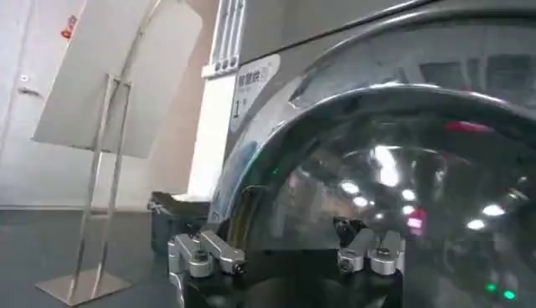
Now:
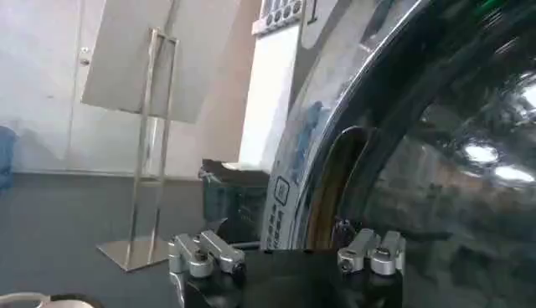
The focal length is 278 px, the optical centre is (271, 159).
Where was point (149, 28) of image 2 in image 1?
[106, 74]
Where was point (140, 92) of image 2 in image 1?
[93, 130]
